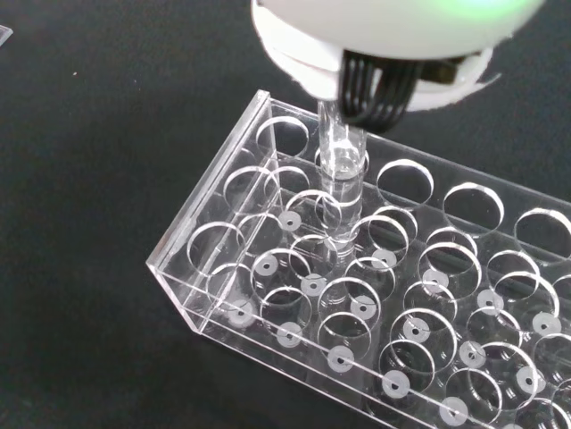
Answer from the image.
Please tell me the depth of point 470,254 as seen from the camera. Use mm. ~247 mm
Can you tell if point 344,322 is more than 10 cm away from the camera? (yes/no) yes
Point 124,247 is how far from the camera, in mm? ~261 mm
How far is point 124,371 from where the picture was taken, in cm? ~23 cm
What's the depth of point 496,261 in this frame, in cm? ~24 cm
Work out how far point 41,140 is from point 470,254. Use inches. ~9 in
